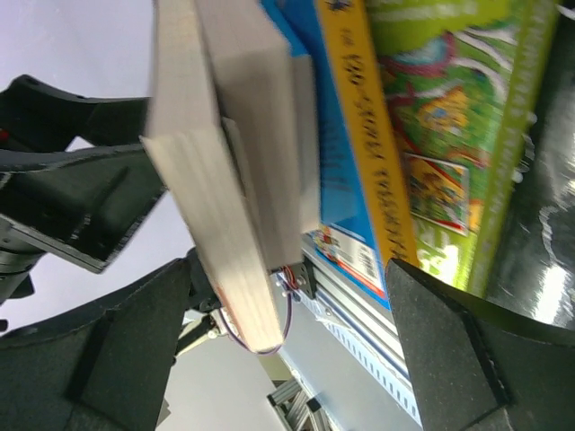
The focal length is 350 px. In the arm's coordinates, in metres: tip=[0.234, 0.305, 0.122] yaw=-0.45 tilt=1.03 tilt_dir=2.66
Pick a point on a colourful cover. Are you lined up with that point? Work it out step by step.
Colourful cover: at (462, 62)
Spot straight below the gripper: (379, 218)
Offset right in the picture ≈ -0.010 m, ignoring height (the point only appears right of the landing spot because of the viewpoint)
Offset up in the picture ≈ 0.062 m
Picture right, in the arm's axes = (cos(yaw), sin(yaw)) = (cos(-0.45), sin(-0.45)) = (0.900, -0.435)
Picture up, in the arm's axes = (-sin(yaw), cos(yaw)) = (0.435, 0.900)
Move = offset right × picture right + offset up × picture up = -0.010 × (0.900, -0.435) + 0.062 × (0.435, 0.900) = (0.018, 0.060) m
Goal = tip + move = (0.234, 0.305) + (0.018, 0.060) = (0.252, 0.365) m
Length of the move = √(0.018² + 0.060²) = 0.063 m
Lined up (within 0.02 m)? 0.063 ≥ 0.02, so no
